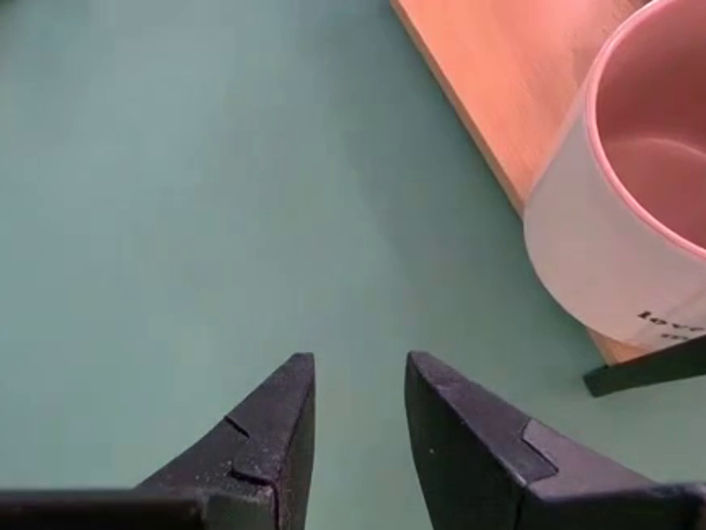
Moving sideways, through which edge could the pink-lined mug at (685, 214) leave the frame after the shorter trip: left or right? Right.
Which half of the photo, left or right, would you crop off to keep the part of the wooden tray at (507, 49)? Left.
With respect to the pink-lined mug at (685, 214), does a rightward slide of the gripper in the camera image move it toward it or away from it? Toward it.
